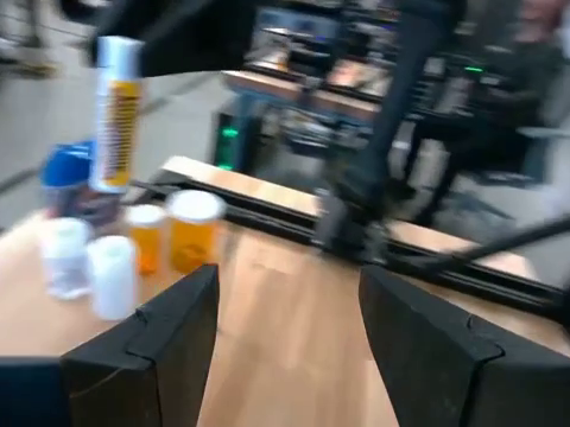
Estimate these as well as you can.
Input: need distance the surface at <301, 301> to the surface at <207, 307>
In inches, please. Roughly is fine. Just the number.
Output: 19
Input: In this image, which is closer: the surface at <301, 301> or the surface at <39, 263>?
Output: surface at <39, 263>
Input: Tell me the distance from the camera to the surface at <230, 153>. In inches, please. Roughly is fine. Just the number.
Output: 80
